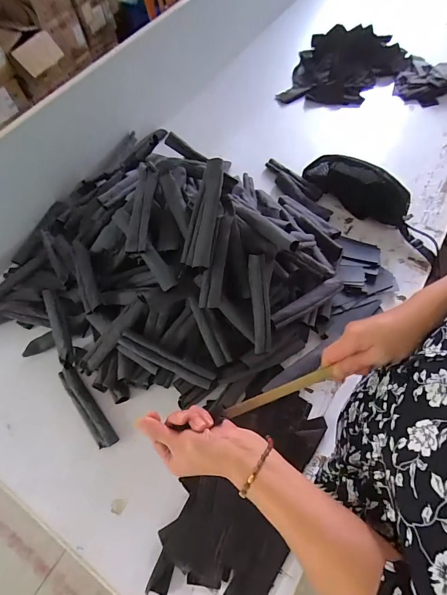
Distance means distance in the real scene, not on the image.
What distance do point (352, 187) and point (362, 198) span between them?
0.04 metres

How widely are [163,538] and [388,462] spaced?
0.44 meters

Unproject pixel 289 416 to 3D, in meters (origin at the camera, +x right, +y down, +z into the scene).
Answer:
(0.125, 0.225, 0.629)

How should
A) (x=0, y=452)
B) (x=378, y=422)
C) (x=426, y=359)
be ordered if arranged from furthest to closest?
(x=0, y=452) → (x=378, y=422) → (x=426, y=359)

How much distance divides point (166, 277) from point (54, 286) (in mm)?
341

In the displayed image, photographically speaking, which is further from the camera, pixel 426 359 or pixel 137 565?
pixel 137 565

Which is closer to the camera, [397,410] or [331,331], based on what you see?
[397,410]

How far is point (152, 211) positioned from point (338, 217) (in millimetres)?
488

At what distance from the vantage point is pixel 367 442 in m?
0.38

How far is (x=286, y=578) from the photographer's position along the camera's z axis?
518 mm

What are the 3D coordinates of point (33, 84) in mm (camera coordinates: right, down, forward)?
(-1158, -1295, 2029)

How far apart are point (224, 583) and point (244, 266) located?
50.8 cm

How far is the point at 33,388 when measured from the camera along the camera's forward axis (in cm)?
68.3

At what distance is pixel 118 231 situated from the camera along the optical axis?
0.63 metres

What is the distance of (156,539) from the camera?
544 mm

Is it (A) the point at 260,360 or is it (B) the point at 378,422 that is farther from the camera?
(A) the point at 260,360

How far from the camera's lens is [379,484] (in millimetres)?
360

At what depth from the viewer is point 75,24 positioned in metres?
2.14

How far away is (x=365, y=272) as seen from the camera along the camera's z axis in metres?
0.75

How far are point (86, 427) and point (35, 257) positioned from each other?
0.42m

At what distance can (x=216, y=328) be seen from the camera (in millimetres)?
634

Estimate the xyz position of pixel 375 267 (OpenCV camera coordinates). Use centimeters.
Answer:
(34.6, -6.9, 76.0)

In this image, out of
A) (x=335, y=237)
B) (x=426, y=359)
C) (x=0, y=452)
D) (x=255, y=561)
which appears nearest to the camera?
(x=426, y=359)
